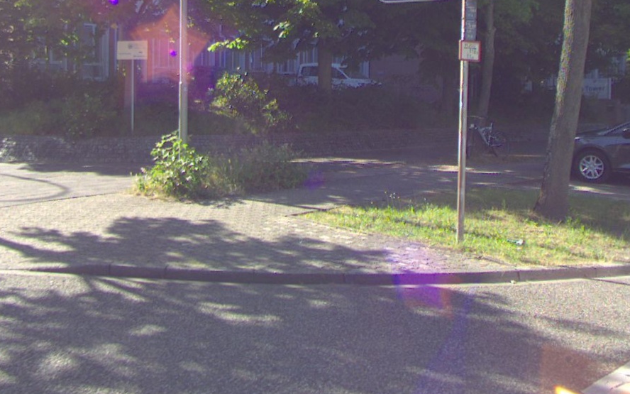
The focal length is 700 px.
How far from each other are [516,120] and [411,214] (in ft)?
59.8

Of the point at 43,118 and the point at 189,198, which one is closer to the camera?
the point at 189,198

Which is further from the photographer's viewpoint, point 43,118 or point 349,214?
point 43,118

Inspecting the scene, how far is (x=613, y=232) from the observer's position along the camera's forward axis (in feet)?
26.7

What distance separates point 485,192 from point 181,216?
467cm

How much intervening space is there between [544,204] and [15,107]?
52.9ft

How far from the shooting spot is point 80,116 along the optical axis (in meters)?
15.5

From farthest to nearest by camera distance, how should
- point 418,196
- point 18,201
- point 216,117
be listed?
point 216,117 > point 418,196 > point 18,201

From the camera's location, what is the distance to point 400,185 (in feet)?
37.6

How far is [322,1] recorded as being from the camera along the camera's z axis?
16387 millimetres

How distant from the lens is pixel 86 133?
49.0 ft

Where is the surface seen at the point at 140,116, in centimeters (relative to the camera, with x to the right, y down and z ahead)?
(-410, -180, 1622)

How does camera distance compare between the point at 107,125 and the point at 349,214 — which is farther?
the point at 107,125

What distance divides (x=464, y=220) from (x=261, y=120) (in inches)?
378

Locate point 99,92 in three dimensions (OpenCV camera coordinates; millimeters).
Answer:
(-5360, -2472, 16962)

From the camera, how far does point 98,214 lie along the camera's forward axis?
8.68 meters

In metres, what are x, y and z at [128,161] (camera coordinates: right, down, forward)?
(-3.95, -0.70, 14.59)

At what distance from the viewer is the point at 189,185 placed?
9761 millimetres

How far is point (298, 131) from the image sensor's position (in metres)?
17.6

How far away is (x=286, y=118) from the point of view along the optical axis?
17.3 metres

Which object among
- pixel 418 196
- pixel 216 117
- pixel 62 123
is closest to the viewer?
pixel 418 196

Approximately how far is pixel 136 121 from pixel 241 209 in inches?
314

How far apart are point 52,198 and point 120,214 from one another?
5.42 feet
